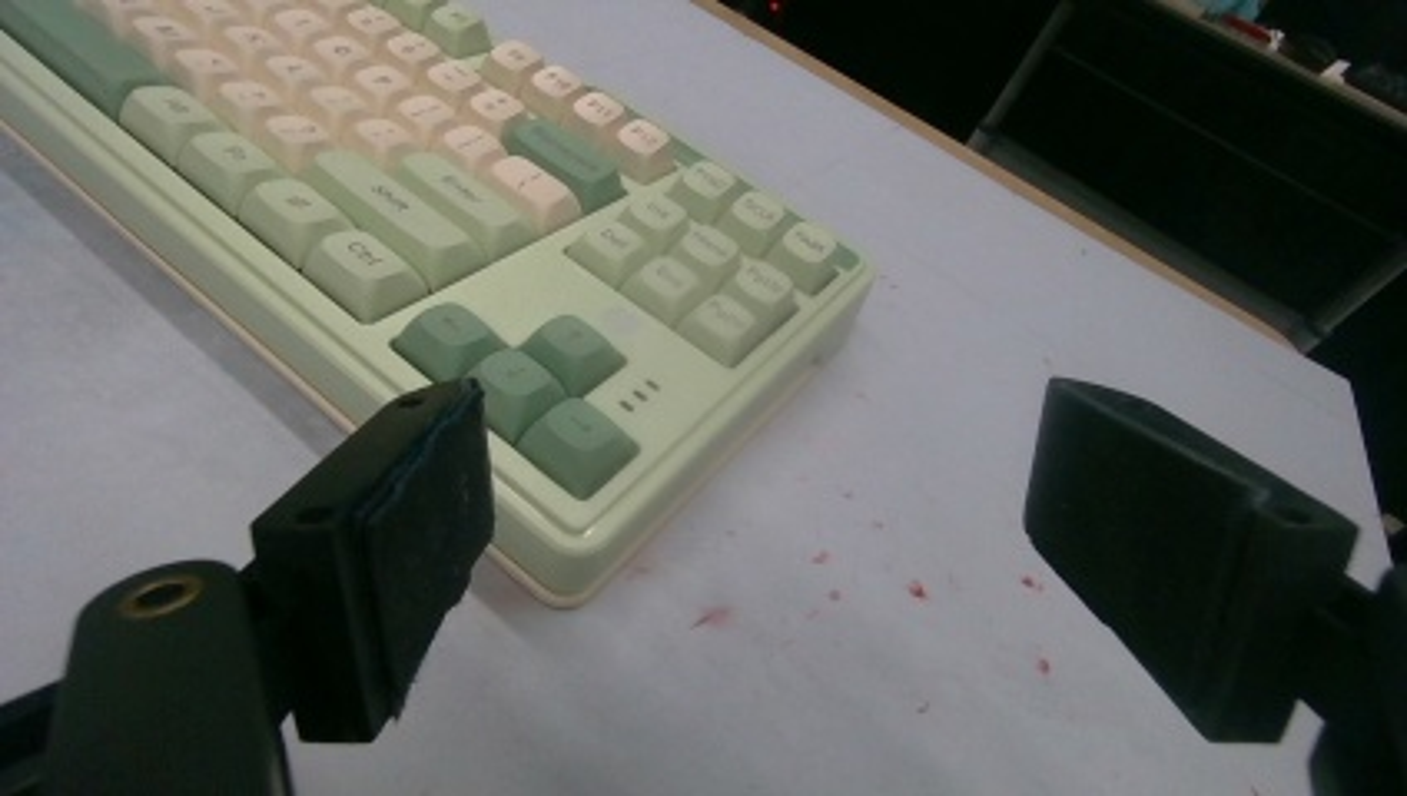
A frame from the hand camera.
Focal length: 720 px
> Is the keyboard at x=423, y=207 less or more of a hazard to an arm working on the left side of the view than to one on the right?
more
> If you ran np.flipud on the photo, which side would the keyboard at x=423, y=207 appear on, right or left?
left
